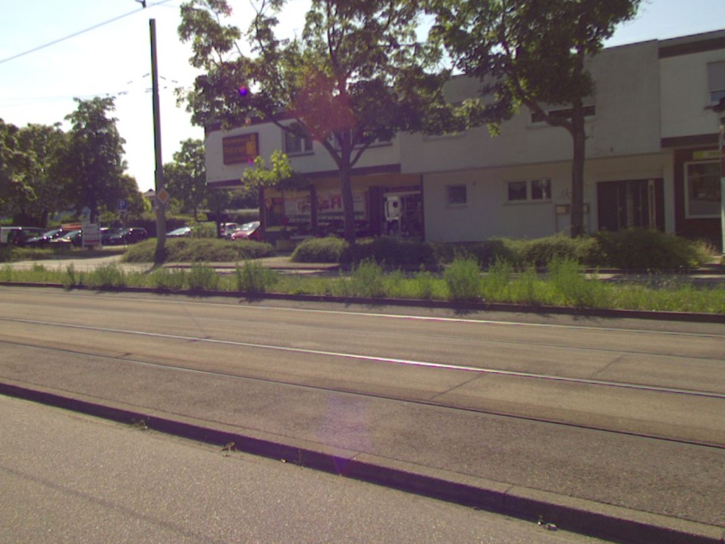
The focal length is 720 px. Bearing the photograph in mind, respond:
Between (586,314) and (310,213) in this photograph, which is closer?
(586,314)

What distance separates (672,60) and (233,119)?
50.2 feet

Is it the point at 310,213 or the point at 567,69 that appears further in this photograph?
the point at 310,213

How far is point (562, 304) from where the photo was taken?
36.0ft

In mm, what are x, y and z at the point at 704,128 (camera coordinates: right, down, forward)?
(11171, -4672, 25693)

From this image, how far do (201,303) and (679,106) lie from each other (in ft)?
63.4

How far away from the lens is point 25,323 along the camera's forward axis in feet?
38.0

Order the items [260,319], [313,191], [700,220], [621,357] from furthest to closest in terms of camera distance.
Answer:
1. [313,191]
2. [700,220]
3. [260,319]
4. [621,357]

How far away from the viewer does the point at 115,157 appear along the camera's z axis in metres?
44.2

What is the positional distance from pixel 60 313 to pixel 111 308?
0.98 meters

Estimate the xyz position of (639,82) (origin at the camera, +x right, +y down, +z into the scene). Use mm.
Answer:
(9458, -6442, 26475)

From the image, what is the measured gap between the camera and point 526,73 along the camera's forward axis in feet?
67.0

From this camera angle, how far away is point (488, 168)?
97.2ft

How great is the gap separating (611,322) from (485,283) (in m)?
2.30

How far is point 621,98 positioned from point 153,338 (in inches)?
867

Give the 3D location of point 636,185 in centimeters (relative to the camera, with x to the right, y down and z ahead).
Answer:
(1024, -326, 2918)

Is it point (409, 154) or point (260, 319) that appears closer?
point (260, 319)

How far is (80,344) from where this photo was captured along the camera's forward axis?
9.26m

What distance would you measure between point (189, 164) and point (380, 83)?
4539cm

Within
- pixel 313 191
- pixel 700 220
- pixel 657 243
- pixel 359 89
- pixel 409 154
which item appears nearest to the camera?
pixel 657 243

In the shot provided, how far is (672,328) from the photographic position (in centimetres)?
954

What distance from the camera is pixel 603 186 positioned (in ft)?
97.8

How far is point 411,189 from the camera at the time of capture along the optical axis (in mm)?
34219
